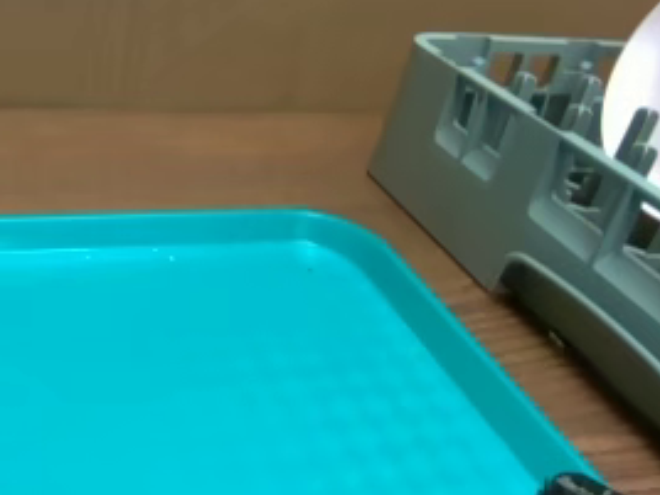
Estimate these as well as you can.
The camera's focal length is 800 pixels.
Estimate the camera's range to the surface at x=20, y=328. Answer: 14.1 in, roughly.
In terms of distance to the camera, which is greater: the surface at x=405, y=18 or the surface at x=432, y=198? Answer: That's the surface at x=405, y=18.
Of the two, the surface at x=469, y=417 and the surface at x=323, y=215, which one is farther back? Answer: It would be the surface at x=323, y=215.
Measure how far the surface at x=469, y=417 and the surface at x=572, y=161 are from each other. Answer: 6.1 in
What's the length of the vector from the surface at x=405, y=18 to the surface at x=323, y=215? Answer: Estimated: 10.1 in.
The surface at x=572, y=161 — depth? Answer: Somewhere near 18.0 in.
